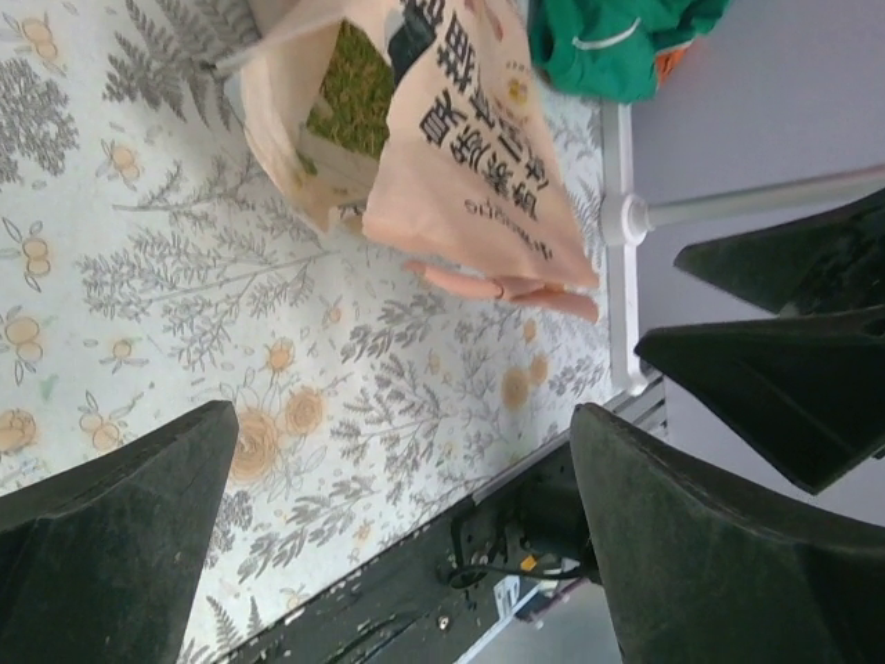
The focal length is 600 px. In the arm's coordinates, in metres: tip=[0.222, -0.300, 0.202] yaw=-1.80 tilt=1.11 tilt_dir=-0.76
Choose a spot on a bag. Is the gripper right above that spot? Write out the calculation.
Bag: at (459, 190)
Going straight down, the gripper lands at: (119, 381)
Gap right in the picture ≈ 0.117 m
Gap up in the picture ≈ 0.093 m
Picture right, in the arm's axes = (cos(yaw), sin(yaw)) = (cos(-1.80), sin(-1.80)) = (-0.227, -0.974)
Picture up, in the arm's axes = (-sin(yaw), cos(yaw)) = (0.974, -0.227)
Move = gap right × picture right + gap up × picture up = 0.117 × (-0.227, -0.974) + 0.093 × (0.974, -0.227) = (0.064, -0.135) m
New position = tip + move = (0.222, -0.300) + (0.064, -0.135) = (0.286, -0.435) m
Distance to move = √(0.064² + (-0.135)²) = 0.149 m
Lined up (within 0.02 m)? 0.149 ≥ 0.02, so no
